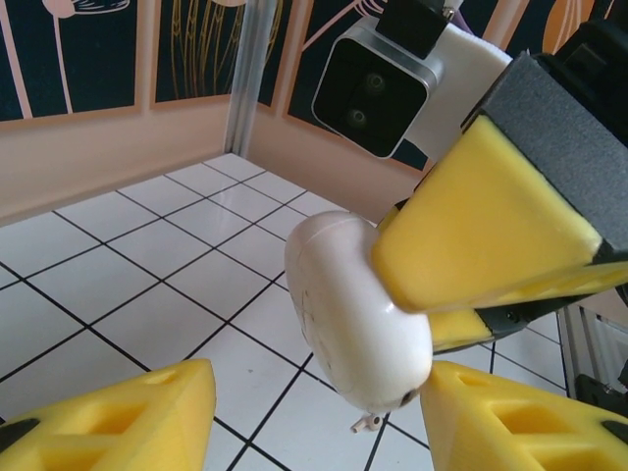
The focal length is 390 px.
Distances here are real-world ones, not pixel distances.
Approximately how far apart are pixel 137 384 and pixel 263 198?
648 mm

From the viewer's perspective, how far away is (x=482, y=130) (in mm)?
73

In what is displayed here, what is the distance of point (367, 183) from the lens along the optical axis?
0.800 meters

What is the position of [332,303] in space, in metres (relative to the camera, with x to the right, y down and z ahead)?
(0.004, 0.014, 0.082)

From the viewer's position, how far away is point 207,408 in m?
0.087

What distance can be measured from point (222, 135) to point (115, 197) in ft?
1.105

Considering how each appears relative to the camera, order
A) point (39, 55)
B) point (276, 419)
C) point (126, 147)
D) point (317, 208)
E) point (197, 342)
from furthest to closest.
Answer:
point (317, 208) → point (126, 147) → point (39, 55) → point (197, 342) → point (276, 419)

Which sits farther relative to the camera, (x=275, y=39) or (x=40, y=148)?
(x=275, y=39)

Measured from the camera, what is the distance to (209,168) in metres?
0.757

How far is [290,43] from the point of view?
765mm

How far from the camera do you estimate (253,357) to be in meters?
0.414

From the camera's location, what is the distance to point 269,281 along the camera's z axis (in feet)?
1.721

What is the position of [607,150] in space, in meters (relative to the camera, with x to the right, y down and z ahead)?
(0.058, -0.017, 0.076)

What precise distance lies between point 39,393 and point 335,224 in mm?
360

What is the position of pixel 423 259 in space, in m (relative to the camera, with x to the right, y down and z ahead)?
(0.022, 0.004, 0.076)

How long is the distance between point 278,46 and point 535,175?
2.652 ft

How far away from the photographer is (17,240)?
0.460 meters

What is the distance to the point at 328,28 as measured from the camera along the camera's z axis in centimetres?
73.0

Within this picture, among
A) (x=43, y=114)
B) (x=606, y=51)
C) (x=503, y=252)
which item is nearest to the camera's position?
(x=503, y=252)

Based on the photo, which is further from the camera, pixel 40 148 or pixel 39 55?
pixel 40 148

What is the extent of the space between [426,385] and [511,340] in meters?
0.553

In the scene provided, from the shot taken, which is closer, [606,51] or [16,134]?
[606,51]

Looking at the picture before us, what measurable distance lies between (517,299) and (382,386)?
0.122 feet
